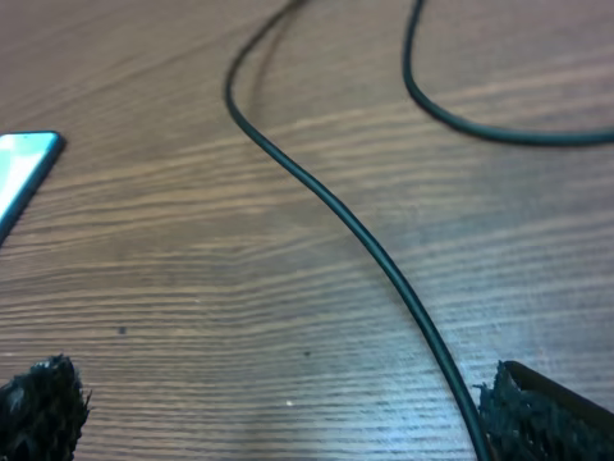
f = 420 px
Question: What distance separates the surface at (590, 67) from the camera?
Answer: About 7.2 in

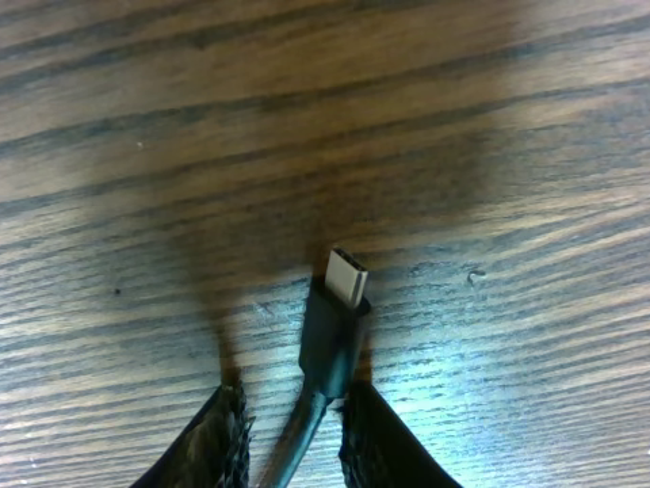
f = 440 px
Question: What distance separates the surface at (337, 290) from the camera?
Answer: About 3.1 in

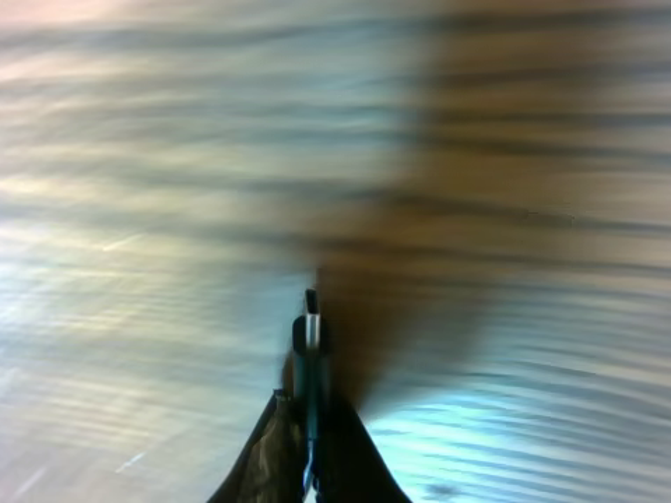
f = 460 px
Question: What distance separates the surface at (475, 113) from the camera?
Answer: About 2.6 in

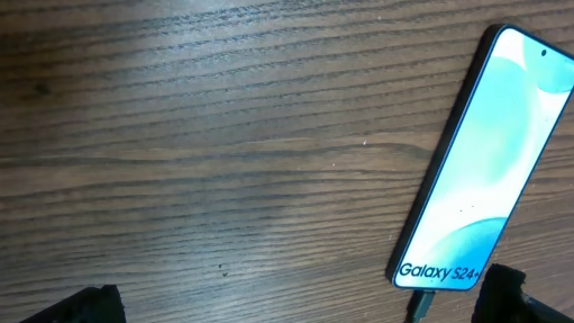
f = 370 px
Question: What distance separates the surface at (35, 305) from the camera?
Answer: About 6.0 in

